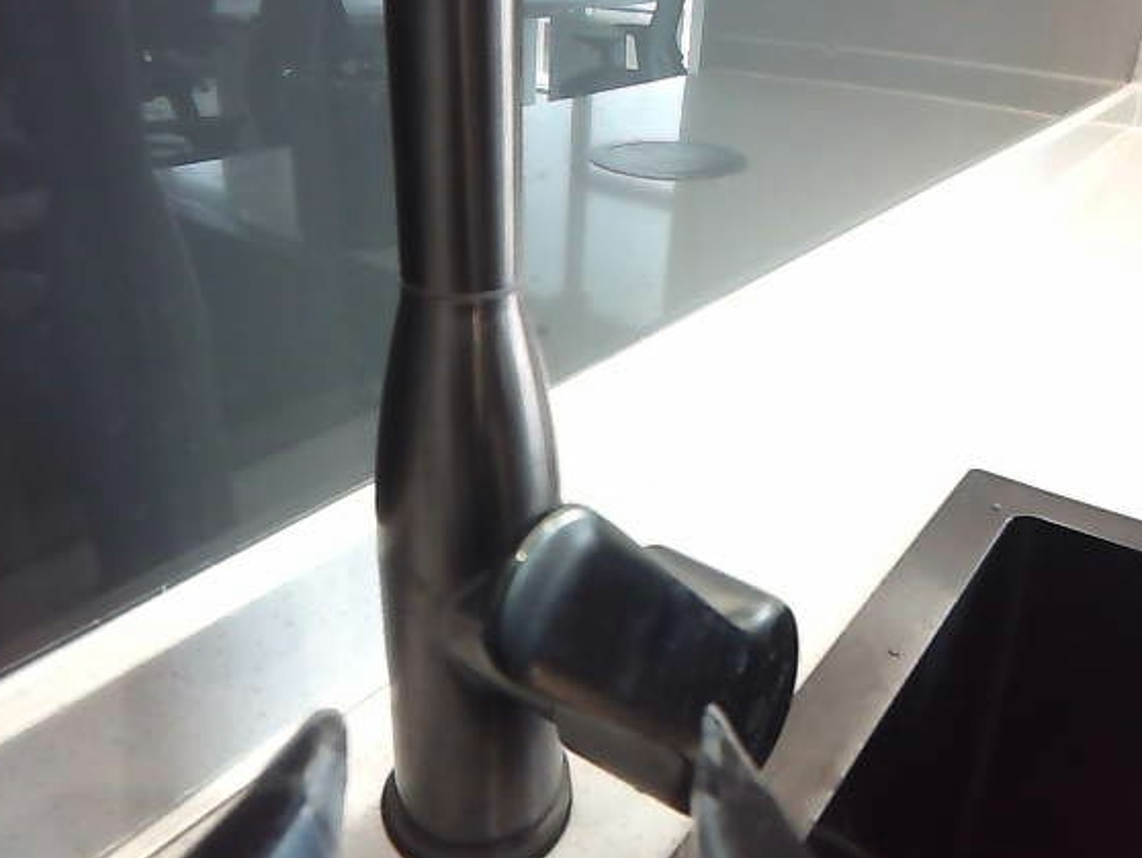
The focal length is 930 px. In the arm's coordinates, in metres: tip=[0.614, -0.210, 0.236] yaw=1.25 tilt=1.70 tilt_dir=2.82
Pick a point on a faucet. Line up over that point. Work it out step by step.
Faucet: pixel (541, 633)
Going straight down, the gripper lands: below the image
Offset right in the image ≈ 0.001 m
Offset up in the image ≈ 0.017 m
Image right, in the arm's axes = (cos(yaw), sin(yaw)) = (cos(1.25), sin(1.25)) = (0.315, 0.949)
Image up, in the arm's axes = (-sin(yaw), cos(yaw)) = (-0.949, 0.315)
Move = offset right × image right + offset up × image up = 0.001 × (0.315, 0.949) + 0.017 × (-0.949, 0.315) = (-0.016, 0.006) m
Goal = tip + move = (0.614, -0.210) + (-0.016, 0.006) = (0.598, -0.204) m
Length of the move = √((-0.016)² + 0.006²) = 0.017 m
Lined up before the move (within 0.02 m)? 0.017 < 0.02, so yes
